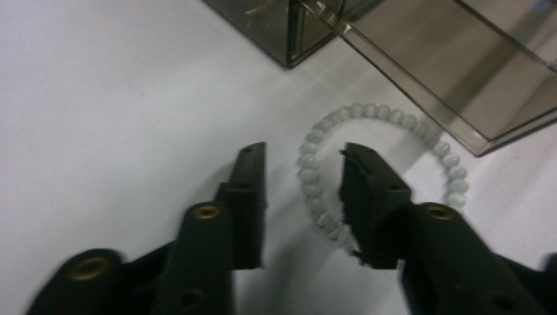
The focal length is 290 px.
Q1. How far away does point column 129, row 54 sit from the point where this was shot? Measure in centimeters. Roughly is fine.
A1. ~14 cm

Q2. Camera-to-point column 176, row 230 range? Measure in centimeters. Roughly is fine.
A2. ~10 cm

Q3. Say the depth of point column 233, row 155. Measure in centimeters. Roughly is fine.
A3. ~12 cm

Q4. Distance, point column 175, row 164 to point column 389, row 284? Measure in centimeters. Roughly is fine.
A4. ~9 cm

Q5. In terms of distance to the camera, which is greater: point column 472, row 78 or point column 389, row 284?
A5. point column 389, row 284

